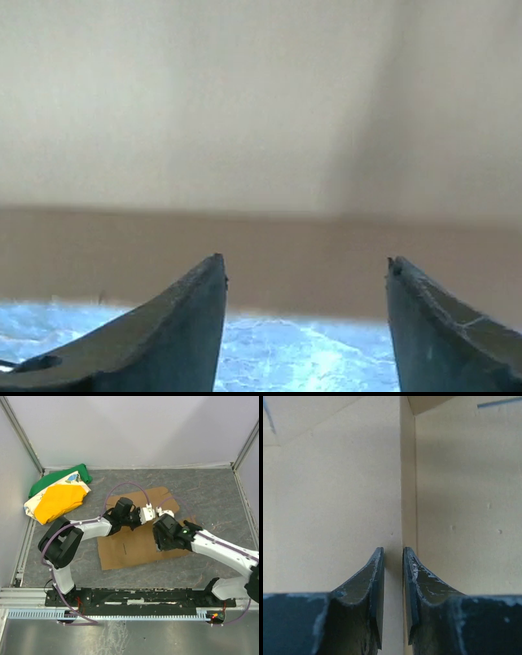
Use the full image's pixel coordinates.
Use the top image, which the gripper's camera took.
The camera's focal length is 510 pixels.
How much farther than the point at <119, 332> is the slotted cardboard panel at pixel <285, 57> from the camera, in cm? Seen from the camera, the slotted cardboard panel at pixel <285, 57> lies further off than the point at <119, 332> by about 11.7 cm.
Does the point at <180, 73> lie beyond 10 cm of the camera? Yes.
What's the spatial distance between the point at <199, 250> and the slotted cardboard panel at pixel <285, 57>, in cm? Between the point at <199, 250> and the slotted cardboard panel at pixel <285, 57>, the distance is 10.0 cm.
